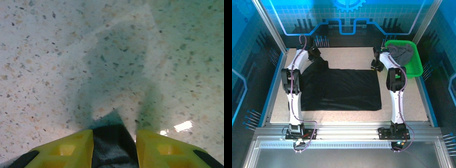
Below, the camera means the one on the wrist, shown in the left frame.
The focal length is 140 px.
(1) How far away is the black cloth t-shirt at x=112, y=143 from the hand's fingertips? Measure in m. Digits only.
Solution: 0.006
